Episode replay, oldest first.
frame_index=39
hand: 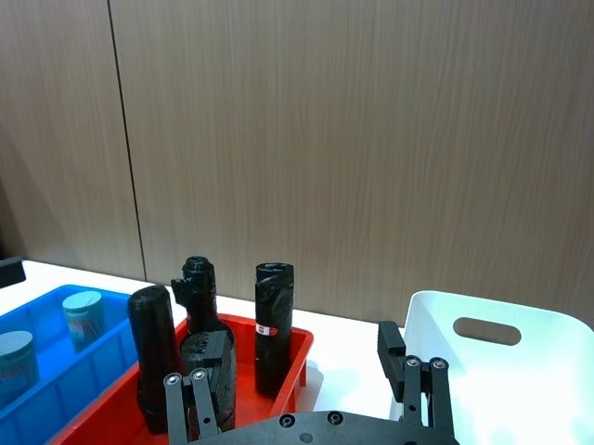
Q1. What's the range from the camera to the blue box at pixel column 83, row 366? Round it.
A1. The depth is 0.42 metres.

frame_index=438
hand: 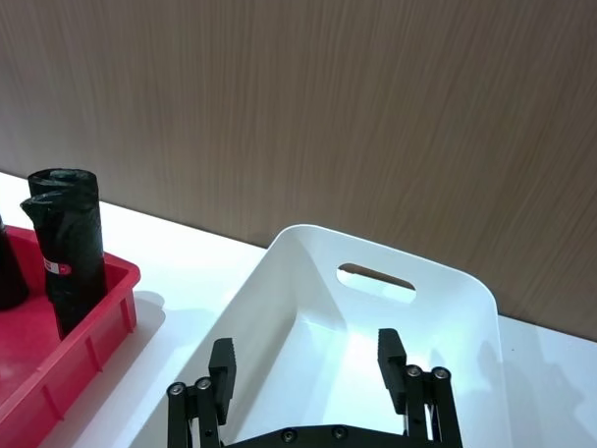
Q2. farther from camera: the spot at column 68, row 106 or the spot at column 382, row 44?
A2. I think the spot at column 68, row 106.

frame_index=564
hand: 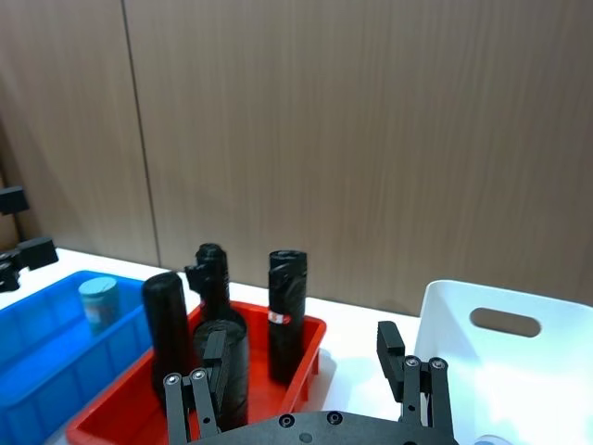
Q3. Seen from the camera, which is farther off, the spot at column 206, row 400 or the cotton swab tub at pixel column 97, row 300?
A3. Looks like the cotton swab tub at pixel column 97, row 300.

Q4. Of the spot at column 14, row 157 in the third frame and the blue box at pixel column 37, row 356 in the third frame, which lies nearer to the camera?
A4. The blue box at pixel column 37, row 356 in the third frame, I think.

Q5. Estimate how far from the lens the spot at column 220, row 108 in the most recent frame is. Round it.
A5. That's 0.59 metres.

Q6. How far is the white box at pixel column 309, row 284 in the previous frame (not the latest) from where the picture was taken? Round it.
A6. 0.41 metres or so.

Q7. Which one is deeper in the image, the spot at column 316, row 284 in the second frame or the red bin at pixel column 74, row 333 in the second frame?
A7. The more distant is the spot at column 316, row 284 in the second frame.

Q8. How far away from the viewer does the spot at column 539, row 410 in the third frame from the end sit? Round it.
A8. The depth is 0.44 metres.

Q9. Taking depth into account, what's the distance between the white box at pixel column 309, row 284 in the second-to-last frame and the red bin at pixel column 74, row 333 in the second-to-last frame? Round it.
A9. I'd say 0.22 metres.

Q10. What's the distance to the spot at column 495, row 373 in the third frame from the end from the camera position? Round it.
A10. Looks like 0.48 metres.

